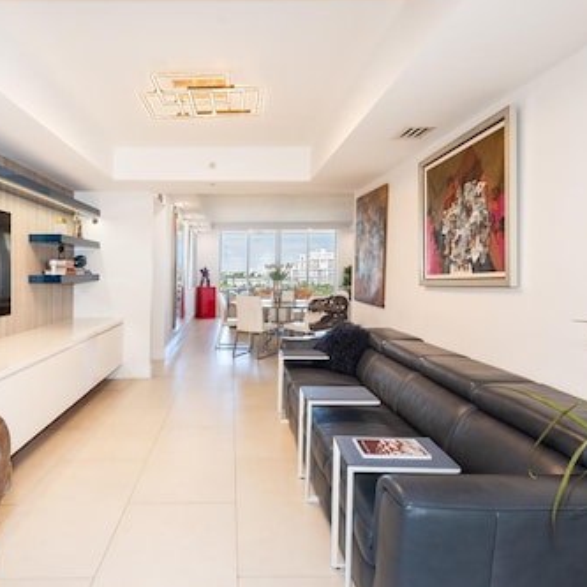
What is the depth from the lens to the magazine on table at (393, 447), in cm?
192.7
